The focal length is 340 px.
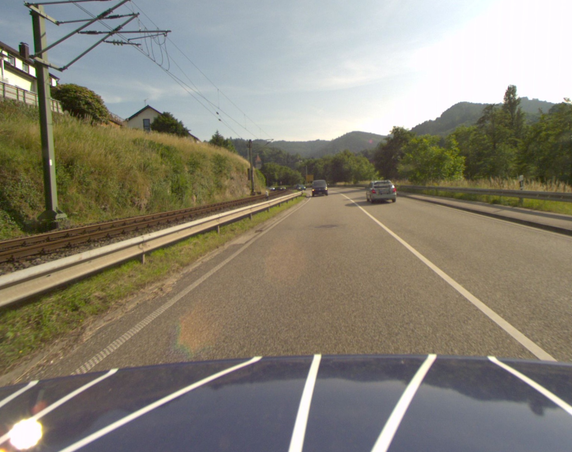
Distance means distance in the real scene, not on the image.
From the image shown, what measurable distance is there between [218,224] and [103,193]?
847 centimetres

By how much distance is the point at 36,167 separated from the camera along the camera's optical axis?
13616 mm

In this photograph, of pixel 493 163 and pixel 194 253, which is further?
pixel 493 163

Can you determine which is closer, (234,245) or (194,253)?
(194,253)

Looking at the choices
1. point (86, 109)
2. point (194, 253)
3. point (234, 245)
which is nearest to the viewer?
point (194, 253)

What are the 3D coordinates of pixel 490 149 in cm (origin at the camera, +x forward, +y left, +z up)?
(4952, -3248, 1197)

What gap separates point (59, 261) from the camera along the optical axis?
22.4 feet

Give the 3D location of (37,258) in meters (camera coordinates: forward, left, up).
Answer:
(6.94, 4.58, -0.56)

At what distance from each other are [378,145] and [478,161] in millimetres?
17071

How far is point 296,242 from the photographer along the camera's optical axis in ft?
32.5

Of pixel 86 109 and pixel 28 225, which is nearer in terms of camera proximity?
pixel 28 225

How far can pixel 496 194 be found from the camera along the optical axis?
14.8m

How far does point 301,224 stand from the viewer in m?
14.0

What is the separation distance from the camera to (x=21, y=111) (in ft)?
74.1

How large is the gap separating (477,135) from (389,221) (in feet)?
151

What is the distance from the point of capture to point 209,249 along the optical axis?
8.45 m

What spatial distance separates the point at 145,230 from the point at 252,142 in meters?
37.0

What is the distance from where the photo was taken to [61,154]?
1482cm

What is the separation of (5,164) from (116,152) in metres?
5.49

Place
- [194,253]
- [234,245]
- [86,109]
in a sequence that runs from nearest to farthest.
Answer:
[194,253], [234,245], [86,109]

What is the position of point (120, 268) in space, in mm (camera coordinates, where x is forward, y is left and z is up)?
(5485, 2443, -600)

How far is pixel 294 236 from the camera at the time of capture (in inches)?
430

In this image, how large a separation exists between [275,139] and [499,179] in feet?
103
